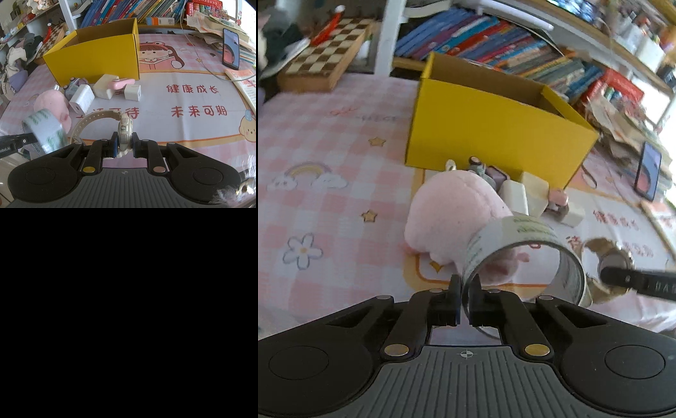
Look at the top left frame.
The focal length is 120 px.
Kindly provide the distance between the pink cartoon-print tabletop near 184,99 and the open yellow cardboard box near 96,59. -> Approximately 21.0 cm.
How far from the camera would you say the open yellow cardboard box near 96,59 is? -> Approximately 24.6 cm.
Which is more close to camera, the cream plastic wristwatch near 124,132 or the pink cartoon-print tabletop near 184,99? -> The cream plastic wristwatch.
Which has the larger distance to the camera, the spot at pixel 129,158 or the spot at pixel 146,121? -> The spot at pixel 146,121.
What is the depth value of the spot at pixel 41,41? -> Approximately 57.5 cm.
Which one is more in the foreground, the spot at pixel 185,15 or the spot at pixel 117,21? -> The spot at pixel 117,21.
